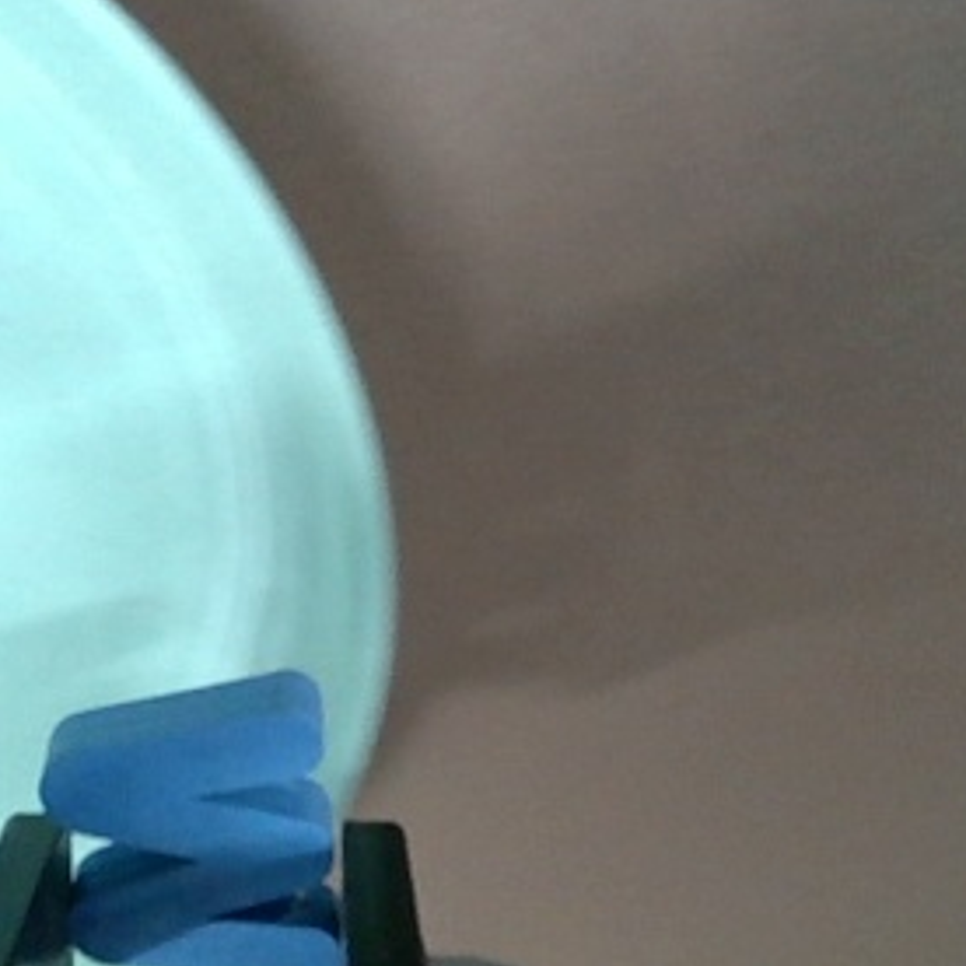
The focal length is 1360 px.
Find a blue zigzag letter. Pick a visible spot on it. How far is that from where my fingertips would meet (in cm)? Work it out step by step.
Where the fingertips would meet: at (202, 937), depth ≈ 16.4 cm
Blue zigzag letter: at (190, 824), depth ≈ 14.6 cm
Forward = object depth - fingertip depth = 14.6 - 16.4 = -1.8 cm
Right of the fingertips ≈ 0.0 cm
Down from the fingertips ≈ -1.9 cm
Straight-line distance = √(forward² + right² + down²) = √((-1.8)² + 0.0² + (-1.9)²) = 2.6 cm
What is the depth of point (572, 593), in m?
0.196
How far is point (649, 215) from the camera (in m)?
0.172
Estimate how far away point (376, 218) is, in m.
0.174
